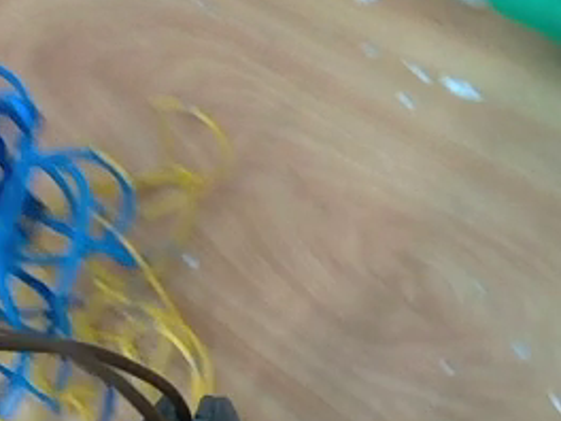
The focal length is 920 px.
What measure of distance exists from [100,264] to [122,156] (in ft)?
0.104

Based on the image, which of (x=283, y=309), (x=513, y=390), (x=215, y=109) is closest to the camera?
(x=513, y=390)

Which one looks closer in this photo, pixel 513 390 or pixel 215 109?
pixel 513 390

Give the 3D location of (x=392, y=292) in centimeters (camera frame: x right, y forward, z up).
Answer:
(2.6, 21.4, -1.9)

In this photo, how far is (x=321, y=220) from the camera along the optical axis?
0.227 m

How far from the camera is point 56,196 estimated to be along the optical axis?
0.253 meters

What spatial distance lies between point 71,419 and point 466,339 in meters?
0.101

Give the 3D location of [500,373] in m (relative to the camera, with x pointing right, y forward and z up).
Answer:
(0.048, 0.200, -0.036)

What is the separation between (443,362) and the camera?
0.205 metres

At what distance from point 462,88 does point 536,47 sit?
0.064 feet

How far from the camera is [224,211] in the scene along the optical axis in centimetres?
23.6

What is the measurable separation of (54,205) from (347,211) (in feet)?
0.275

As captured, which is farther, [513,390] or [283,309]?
[283,309]

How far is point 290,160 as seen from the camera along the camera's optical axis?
0.772 ft

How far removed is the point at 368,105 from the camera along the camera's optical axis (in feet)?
0.767

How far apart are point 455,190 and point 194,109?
7.5 centimetres

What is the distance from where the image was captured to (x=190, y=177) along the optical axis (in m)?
0.243

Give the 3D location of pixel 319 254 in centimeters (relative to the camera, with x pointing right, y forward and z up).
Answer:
(0.9, 22.3, -1.1)

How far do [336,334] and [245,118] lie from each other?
65mm

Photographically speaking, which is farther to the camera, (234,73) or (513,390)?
(234,73)

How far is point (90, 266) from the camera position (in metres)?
0.242

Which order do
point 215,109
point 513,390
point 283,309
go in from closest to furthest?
point 513,390
point 283,309
point 215,109

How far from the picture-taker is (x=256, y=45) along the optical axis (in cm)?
25.1
